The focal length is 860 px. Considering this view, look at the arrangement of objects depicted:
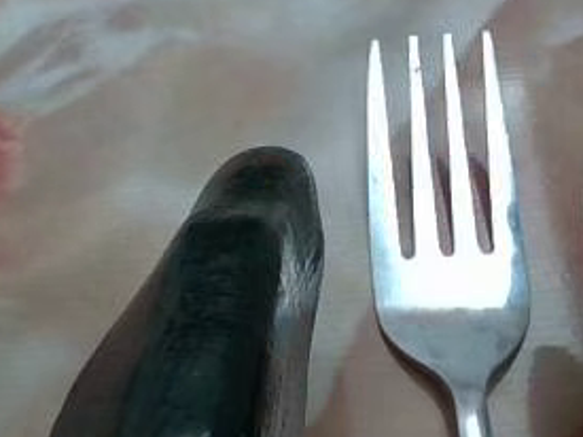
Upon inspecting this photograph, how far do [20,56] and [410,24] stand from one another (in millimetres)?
75

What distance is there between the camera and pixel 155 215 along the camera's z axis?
0.464ft

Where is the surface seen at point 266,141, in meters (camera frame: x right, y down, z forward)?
(-0.004, -0.013, 0.147)

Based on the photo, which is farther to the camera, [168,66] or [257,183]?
[168,66]

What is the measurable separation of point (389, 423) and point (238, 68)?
0.072 meters

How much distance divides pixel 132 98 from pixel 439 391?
0.077 m

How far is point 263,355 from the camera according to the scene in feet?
0.218

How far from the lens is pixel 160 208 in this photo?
14.2 centimetres

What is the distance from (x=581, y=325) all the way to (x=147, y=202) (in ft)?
0.233

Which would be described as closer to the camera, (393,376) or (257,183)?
(257,183)

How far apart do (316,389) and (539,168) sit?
0.051 metres

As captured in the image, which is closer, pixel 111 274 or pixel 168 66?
pixel 111 274

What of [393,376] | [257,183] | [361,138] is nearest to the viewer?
[257,183]

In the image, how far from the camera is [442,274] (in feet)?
0.419

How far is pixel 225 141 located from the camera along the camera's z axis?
0.486 ft

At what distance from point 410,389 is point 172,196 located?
5.1 centimetres

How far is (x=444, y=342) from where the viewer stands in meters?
0.121

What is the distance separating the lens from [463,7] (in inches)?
6.34

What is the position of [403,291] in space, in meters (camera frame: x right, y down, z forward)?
(0.017, 0.011, 0.127)

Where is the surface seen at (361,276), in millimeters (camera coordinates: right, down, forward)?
(11, 9, 130)

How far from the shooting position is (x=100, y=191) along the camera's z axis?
0.145 metres

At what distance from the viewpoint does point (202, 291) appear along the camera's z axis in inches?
2.76

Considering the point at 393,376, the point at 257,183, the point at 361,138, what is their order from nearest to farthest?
the point at 257,183 < the point at 393,376 < the point at 361,138
